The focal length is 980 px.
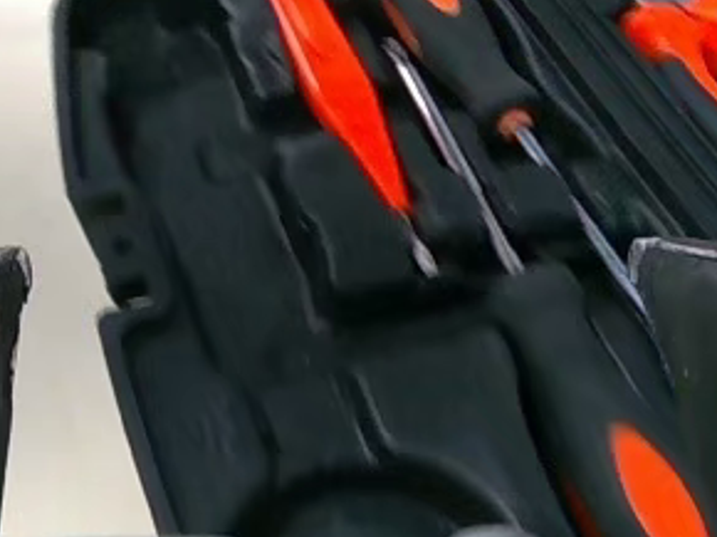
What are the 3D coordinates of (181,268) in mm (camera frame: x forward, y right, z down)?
(228, -41, 0)

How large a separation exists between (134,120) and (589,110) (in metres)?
0.123

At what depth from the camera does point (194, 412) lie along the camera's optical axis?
0.201 metres

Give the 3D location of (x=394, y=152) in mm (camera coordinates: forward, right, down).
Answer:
(260, 9, -31)

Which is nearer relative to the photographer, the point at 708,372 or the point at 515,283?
the point at 708,372

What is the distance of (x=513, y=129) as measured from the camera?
0.867ft

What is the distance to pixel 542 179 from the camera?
0.254m

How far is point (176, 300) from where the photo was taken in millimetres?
219

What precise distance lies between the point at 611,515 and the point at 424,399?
1.68 inches

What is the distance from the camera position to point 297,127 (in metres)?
0.270

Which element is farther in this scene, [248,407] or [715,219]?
[715,219]

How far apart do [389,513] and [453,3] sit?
16.3 centimetres

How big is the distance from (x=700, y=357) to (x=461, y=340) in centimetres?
12.7

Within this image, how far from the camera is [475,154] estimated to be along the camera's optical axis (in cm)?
26.2

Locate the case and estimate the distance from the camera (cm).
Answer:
[137, 134], 26.1 cm

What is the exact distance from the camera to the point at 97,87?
260mm

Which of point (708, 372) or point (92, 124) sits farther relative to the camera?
point (92, 124)

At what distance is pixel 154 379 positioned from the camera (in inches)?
8.04
